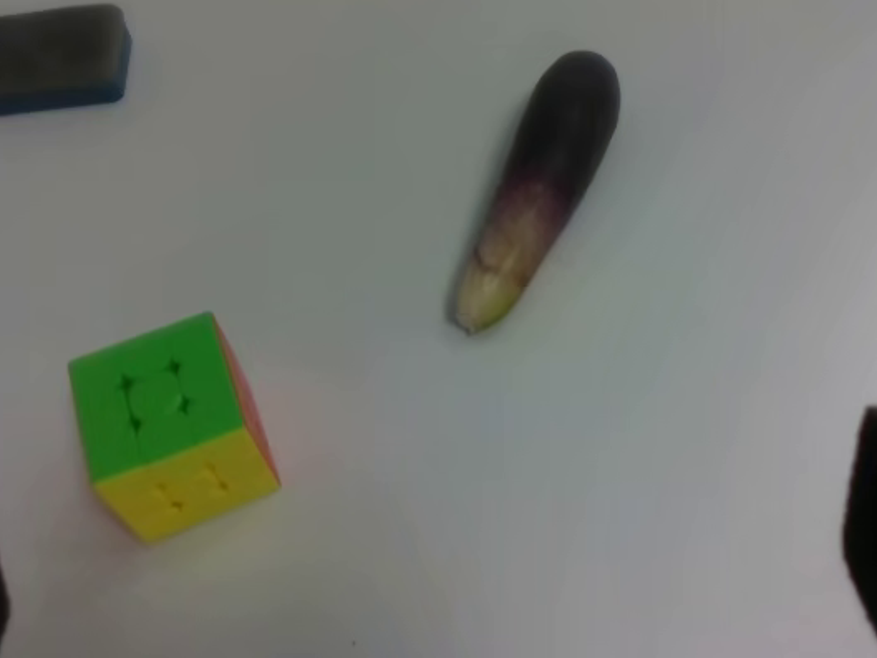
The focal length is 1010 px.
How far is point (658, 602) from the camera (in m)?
0.361
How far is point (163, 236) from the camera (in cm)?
47.4
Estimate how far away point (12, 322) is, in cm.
44.9
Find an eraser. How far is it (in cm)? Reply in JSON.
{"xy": [62, 57], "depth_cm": 53.5}
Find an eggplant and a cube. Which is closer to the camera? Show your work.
Eggplant: pixel (567, 126), depth ≈ 45.0 cm
Cube: pixel (176, 449), depth ≈ 34.2 cm
Comparison: 34.2 < 45.0
Closer to the camera: cube
